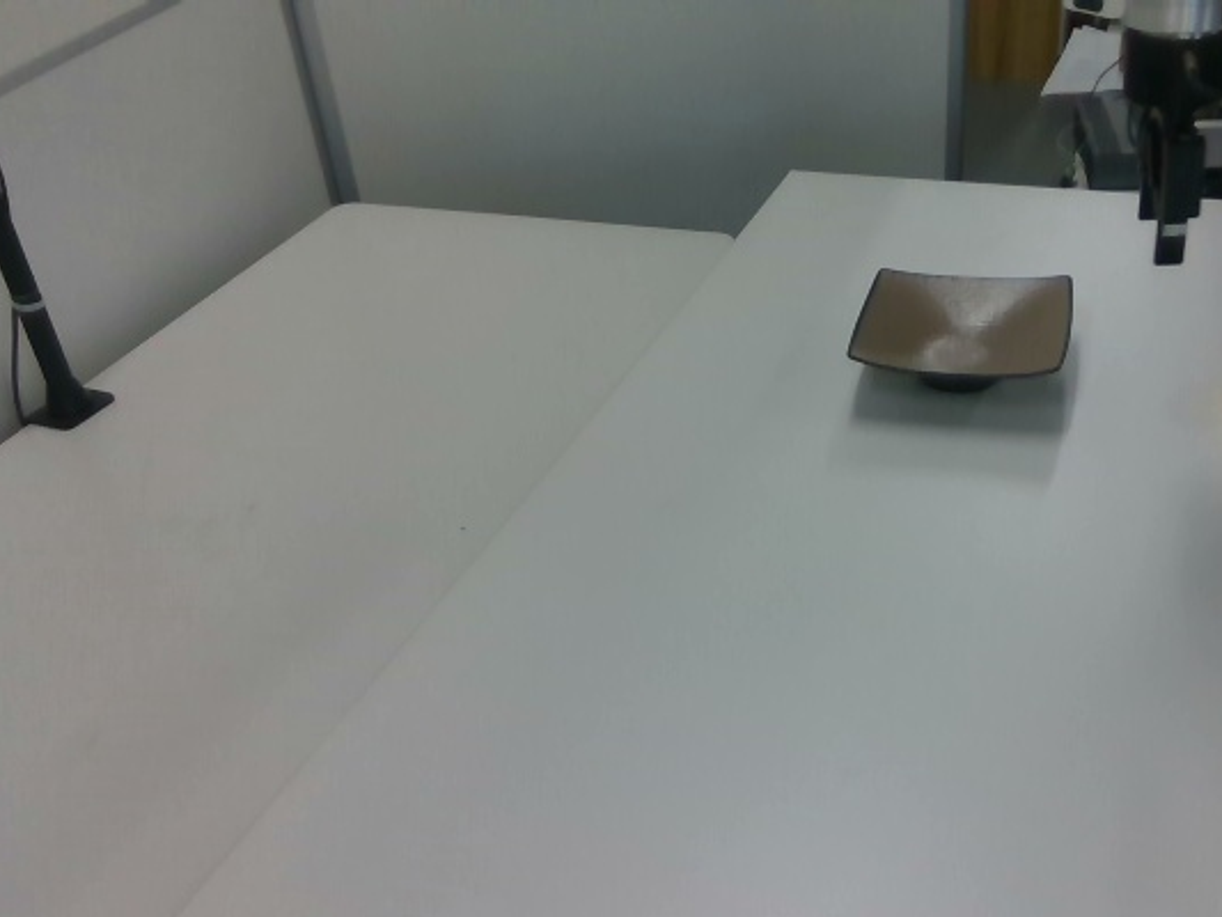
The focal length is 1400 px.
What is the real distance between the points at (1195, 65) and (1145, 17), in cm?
5.1
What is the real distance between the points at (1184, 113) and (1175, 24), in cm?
6.6
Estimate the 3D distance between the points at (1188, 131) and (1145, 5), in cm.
9.7
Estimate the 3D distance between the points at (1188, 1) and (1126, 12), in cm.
4.8
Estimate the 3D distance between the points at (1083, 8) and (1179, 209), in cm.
16.8
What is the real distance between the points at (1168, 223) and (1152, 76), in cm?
10.6
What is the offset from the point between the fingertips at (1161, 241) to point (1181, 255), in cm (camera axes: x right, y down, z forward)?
0.1, 2.1, -4.6
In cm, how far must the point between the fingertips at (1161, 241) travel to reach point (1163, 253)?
5.9
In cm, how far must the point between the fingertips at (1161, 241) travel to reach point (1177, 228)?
6.6
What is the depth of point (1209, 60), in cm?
99.6
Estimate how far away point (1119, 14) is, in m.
1.007
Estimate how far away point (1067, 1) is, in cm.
104.8
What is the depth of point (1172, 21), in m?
0.977
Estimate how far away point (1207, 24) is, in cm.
97.4
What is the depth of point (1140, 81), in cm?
101.9
